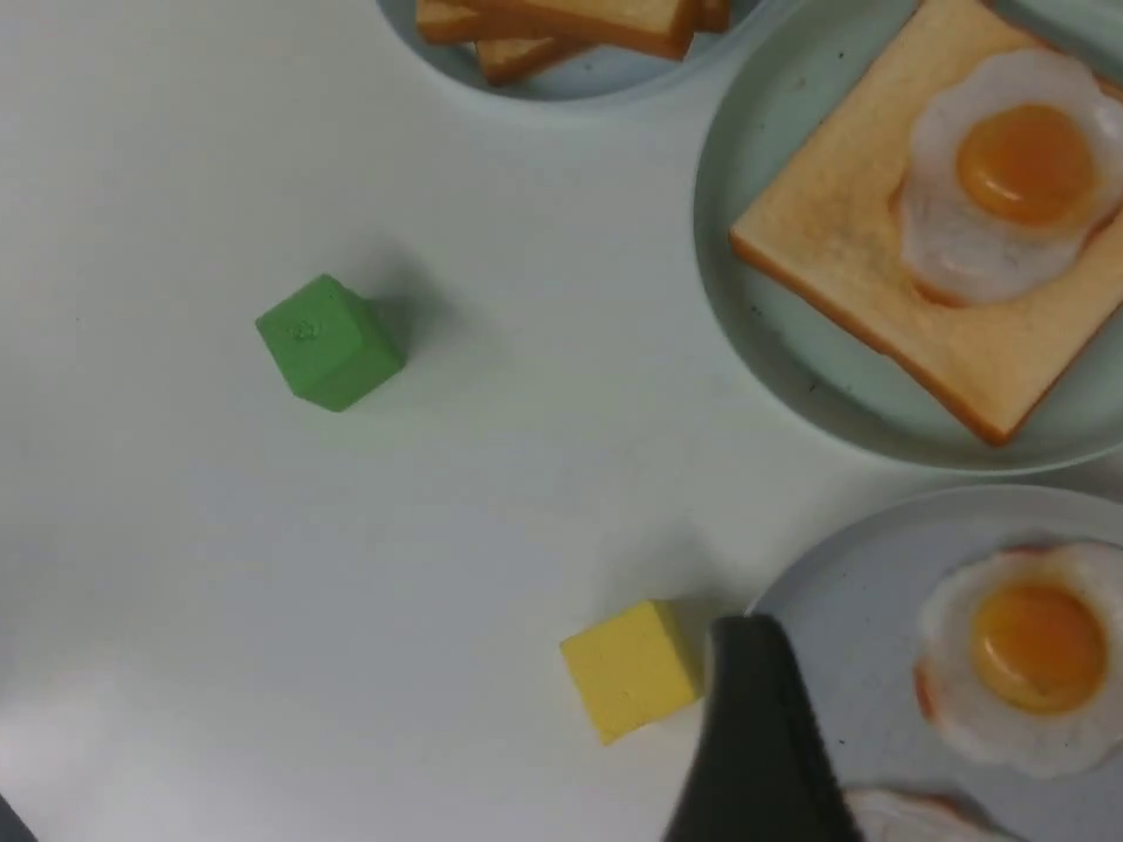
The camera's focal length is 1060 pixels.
Imagine someone sliding the fried egg over to the mint-green plate located at (748, 292). Right or left, in the image?
Left.

To be centred horizontally in the shot, must the larger grey plate located at (853, 609) move to the right or to the left?
Left.

Would the robot find the fried egg narrow enough for its fingers, which open to 0.04 m?
No.

If the robot picked up the fried egg, which way would it have to carry it in the image to reach the larger grey plate located at (853, 609), down or up?
Down.

From what you can see on screen, is the mint-green plate located at (748, 292) up or down from the larger grey plate located at (853, 609)?
Up.

